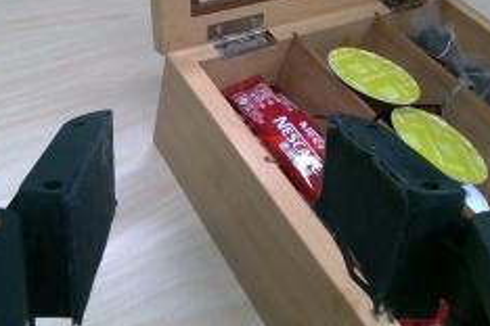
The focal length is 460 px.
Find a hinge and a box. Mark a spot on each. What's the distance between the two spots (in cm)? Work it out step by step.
Hinge: at (239, 36), depth ≈ 25.7 cm
Box: at (338, 7), depth ≈ 28.8 cm
Difference in the image plane ≈ 7.1 cm
Depth difference = 28.8 − 25.7 = 3.1 cm
Total distance = √(difference in the image plane² + depth difference²) = √(7.1² + 3.1²) = 7.7 cm
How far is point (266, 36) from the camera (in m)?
0.265
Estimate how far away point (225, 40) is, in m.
0.253
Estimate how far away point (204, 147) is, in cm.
23.2
